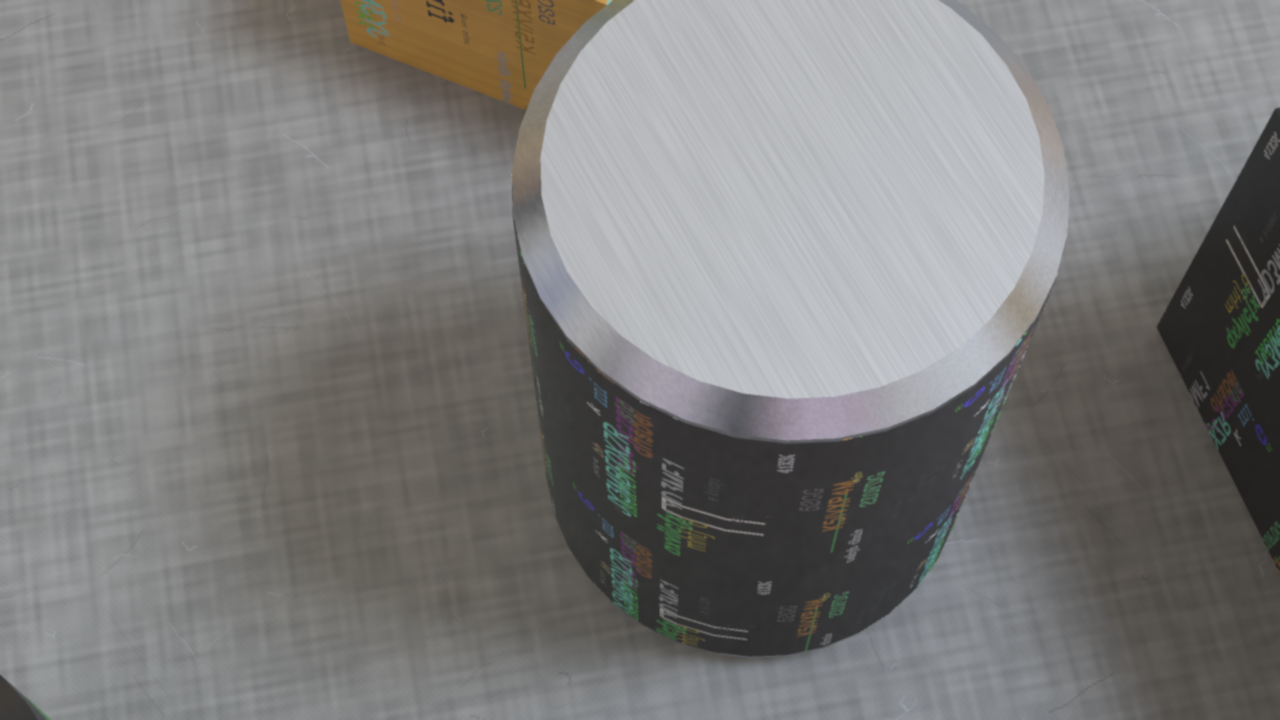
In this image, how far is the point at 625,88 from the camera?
0.275 meters

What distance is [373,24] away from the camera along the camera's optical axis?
0.395 m

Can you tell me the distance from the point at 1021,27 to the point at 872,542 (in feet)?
0.473

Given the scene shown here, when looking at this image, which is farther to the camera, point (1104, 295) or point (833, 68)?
point (1104, 295)

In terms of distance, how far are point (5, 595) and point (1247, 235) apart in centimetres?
22.0

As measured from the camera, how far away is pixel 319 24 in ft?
1.341

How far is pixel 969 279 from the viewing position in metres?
0.264

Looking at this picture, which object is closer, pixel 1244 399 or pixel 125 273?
pixel 1244 399

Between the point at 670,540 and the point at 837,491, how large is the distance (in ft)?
0.120

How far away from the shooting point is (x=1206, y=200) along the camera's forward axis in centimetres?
39.2

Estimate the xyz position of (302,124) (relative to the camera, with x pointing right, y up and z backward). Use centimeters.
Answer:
(-6.5, 4.6, -40.0)

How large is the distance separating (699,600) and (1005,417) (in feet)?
0.259

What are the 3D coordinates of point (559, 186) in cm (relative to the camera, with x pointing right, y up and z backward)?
(-1.0, 2.3, -26.9)

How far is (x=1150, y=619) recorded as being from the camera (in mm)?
359

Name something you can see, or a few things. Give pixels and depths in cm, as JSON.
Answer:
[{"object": "can", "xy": [777, 300], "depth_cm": 26.3}]

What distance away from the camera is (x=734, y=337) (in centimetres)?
26.1

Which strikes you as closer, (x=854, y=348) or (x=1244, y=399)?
(x=854, y=348)

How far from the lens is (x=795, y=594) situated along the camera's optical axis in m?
0.320
